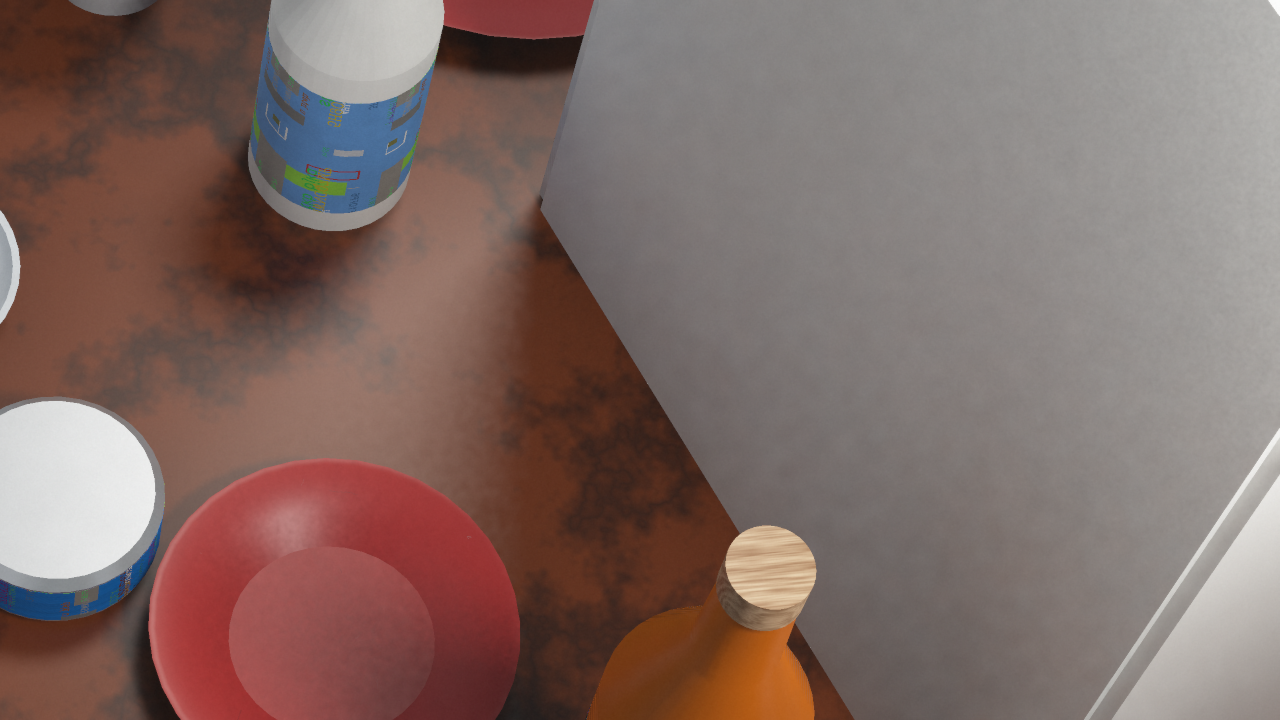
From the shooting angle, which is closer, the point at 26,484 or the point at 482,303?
the point at 26,484

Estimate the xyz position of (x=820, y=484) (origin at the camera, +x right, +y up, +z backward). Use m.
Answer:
(0.070, -0.048, -1.558)

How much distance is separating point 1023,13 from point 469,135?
48.5 cm

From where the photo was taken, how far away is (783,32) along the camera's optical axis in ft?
4.696

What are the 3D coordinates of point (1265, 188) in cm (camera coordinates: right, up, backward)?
(18.4, 5.0, -118.5)

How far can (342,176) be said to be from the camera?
1.645m

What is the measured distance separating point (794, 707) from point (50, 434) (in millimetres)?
357

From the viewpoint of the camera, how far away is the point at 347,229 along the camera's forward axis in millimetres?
1686

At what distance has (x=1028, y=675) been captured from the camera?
4.788 ft

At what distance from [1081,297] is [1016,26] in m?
0.094

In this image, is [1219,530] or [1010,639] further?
[1010,639]

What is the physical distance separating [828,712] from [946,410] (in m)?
0.225

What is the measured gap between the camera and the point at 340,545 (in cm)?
161.3

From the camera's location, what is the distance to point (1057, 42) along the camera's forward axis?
49.63 inches

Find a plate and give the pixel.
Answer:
[333,602]

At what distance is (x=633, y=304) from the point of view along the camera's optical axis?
65.17 inches

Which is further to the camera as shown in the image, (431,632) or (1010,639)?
(431,632)

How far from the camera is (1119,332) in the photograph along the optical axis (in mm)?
1298
